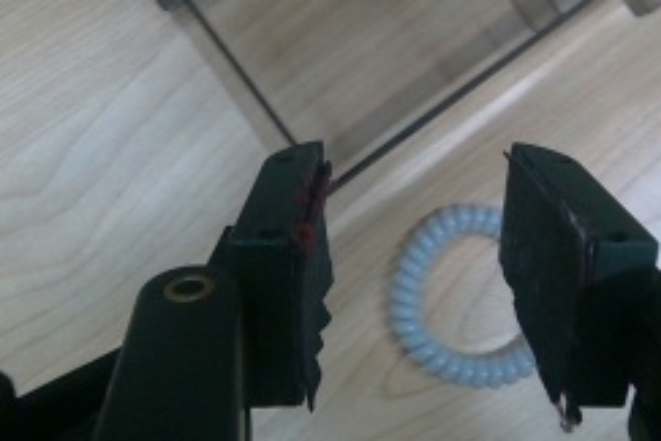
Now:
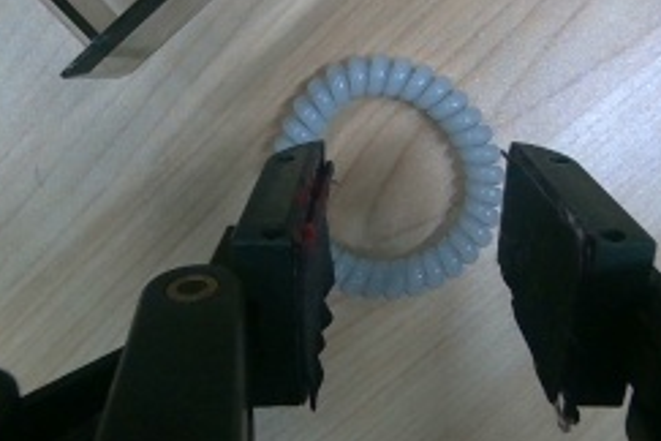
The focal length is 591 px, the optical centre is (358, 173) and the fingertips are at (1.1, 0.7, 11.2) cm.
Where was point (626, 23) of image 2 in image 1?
out of view
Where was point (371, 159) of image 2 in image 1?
[467, 281]
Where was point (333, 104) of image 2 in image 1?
[446, 236]
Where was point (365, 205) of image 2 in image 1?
[460, 314]
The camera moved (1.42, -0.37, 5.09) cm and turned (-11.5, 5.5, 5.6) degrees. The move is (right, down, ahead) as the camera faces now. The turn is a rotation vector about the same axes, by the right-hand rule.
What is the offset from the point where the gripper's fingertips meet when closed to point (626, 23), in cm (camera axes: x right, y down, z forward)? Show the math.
Same point in image 1: out of view, so can't triangulate
Depth by eye ≈ 13.6 cm
Right of the camera = (x - centre x) · depth / focal length = (626 - 358) · 13.6 / 591 = 6.2 cm
Down from the camera = (y - centre y) · depth / focal length = (23 - 173) · 13.6 / 591 = -3.5 cm
Offset = (right, down, depth) - fingertips = (6.2, -3.5, 13.6) - (1.1, 0.7, 11.2) = (5.1, -4.2, 2.4) cm
Would closing now pinch that exact spot? no
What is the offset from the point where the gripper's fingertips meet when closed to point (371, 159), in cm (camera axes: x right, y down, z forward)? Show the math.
Same point in image 1: (467, 281)
Lens distortion: small
With the camera's turn undone = (467, 281) rotated by (11.5, -5.5, -5.6) degrees = (412, 153)
Parallax in x = 412 - 371 = 41 px
Pixels from centre = 412 - 358 = 54 px
Depth = (focal length · move right - pixels from centre · move ahead) / parallax = (591 · 1.42 - 54 · 5.09) / 41 = (839.22 - 274.86) / 41 = 564.36 / 41 = 13.8 cm
Right of the camera = (x - centre x) · depth / focal length = (371 - 358) · 13.8 / 591 = 0.3 cm
Down from the camera = (y - centre y) · depth / focal length = (159 - 173) · 13.8 / 591 = -0.3 cm
Offset = (right, down, depth) - fingertips = (0.3, -0.3, 13.8) - (1.1, 0.7, 11.2) = (-0.8, -1.0, 2.6) cm
Would closing now pinch that exact spot? no
